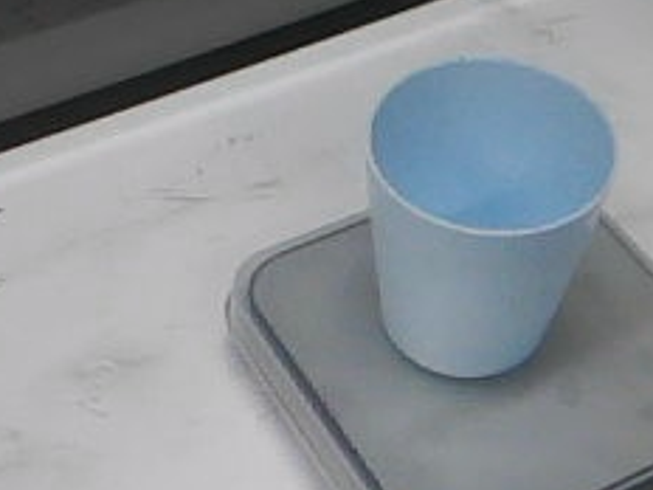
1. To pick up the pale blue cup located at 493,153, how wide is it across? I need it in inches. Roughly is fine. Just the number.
3
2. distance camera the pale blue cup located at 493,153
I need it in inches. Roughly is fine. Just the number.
17
